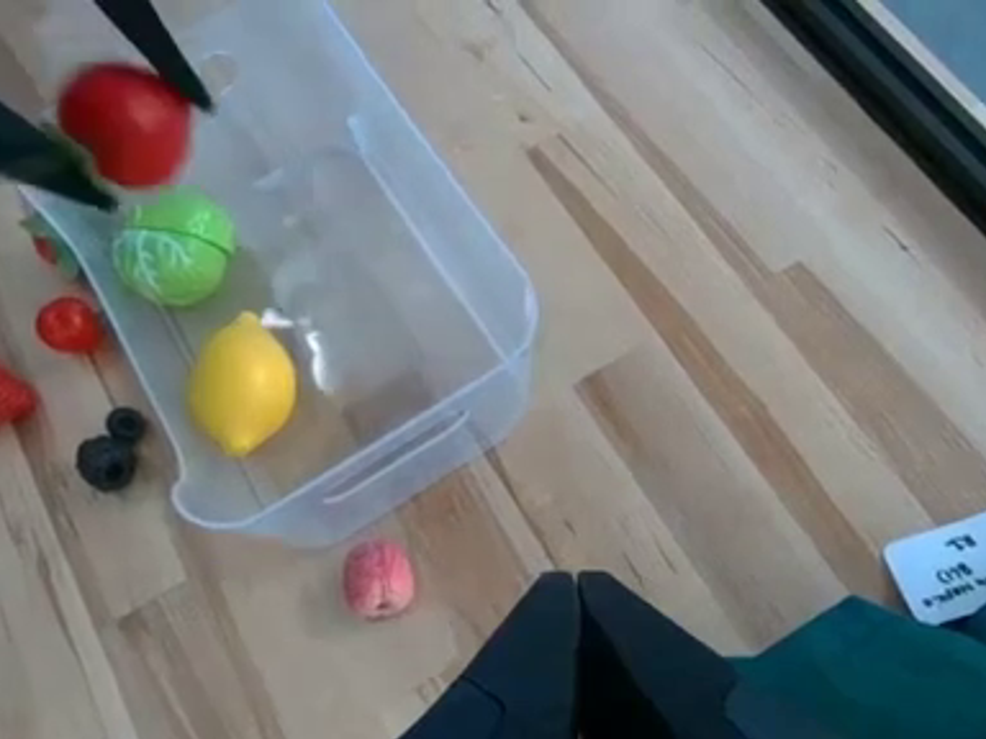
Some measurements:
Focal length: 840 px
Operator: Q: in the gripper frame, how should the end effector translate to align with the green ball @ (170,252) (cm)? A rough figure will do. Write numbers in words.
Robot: fifteen centimetres to the left; one centimetre up
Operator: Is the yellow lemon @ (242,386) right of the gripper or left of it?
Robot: left
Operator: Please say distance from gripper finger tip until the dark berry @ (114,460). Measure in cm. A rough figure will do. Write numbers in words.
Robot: thirty-one centimetres
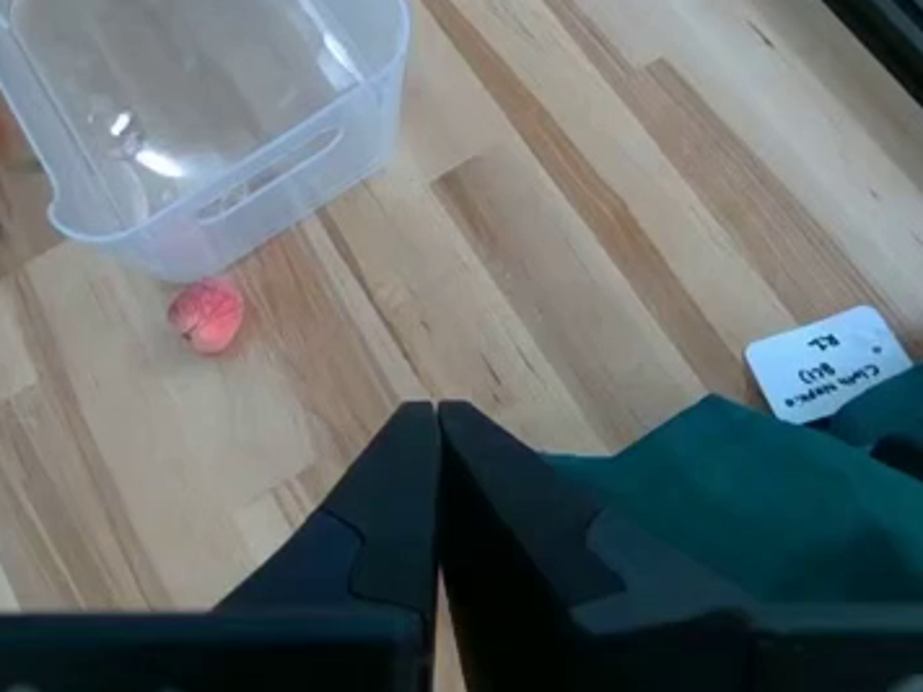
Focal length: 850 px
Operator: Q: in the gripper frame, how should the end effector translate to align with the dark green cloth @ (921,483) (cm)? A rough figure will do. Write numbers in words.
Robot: seventeen centimetres to the right; nine centimetres down
